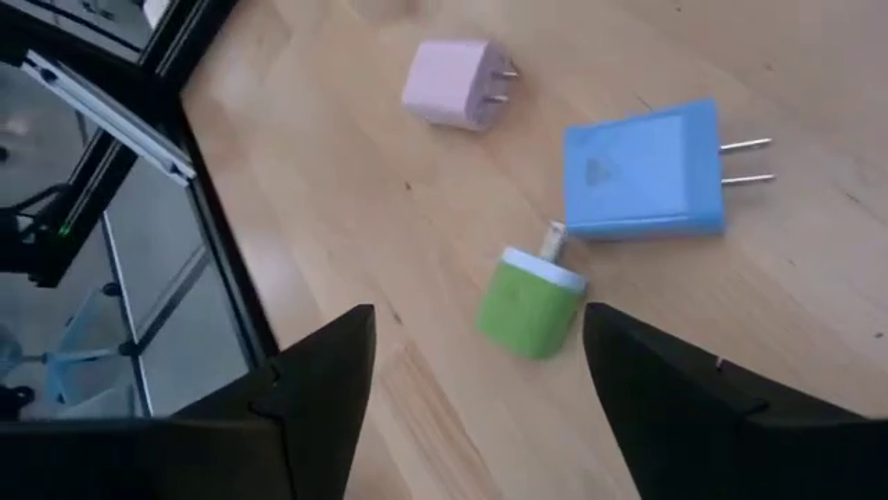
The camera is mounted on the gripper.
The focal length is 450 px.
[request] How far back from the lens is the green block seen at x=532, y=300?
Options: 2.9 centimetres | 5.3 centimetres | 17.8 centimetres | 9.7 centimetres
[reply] 17.8 centimetres
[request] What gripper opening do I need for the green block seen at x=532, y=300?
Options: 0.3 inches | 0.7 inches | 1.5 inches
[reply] 1.5 inches
